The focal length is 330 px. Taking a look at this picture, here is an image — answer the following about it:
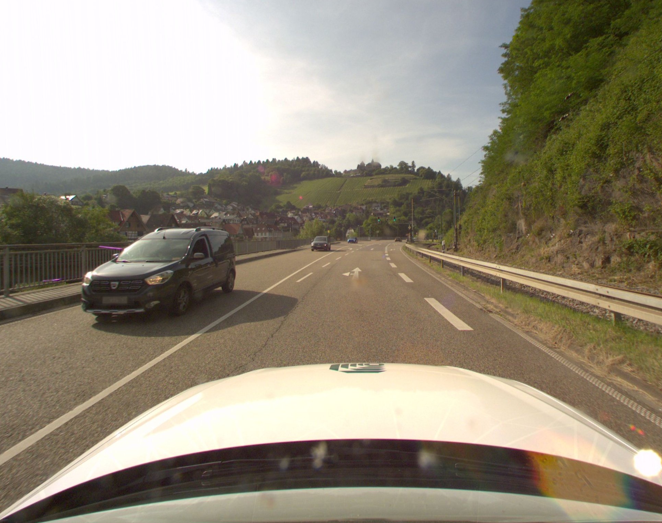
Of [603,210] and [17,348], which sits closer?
[17,348]

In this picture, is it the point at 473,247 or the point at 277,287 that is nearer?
the point at 277,287

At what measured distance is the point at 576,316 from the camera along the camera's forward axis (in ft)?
16.9

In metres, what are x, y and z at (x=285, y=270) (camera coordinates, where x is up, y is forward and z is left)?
(-0.38, 16.55, 2.20)

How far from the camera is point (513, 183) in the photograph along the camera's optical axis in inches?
916

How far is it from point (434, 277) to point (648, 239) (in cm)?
816

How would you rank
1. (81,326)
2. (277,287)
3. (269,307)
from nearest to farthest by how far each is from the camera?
(81,326), (269,307), (277,287)

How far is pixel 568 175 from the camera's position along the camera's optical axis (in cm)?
1754

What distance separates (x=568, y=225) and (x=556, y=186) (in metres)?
3.12

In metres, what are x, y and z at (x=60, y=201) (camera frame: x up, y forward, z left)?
(9.58, 55.23, 42.76)

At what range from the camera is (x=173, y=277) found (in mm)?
7433

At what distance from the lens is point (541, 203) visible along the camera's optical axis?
19658 mm

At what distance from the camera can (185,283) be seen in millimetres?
7390

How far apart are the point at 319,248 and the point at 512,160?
21343 mm

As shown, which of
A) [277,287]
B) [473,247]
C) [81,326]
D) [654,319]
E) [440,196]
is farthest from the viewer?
[440,196]

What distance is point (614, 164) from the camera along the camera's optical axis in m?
13.2

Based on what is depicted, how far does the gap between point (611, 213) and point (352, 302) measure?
42.9 feet

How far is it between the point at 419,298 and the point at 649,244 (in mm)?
10286

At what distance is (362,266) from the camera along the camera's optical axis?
17.9 m

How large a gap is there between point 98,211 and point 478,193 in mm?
64031

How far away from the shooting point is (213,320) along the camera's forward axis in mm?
6449

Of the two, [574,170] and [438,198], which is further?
[438,198]

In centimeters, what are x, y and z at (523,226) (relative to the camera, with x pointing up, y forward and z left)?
(232, 2164, -1306)
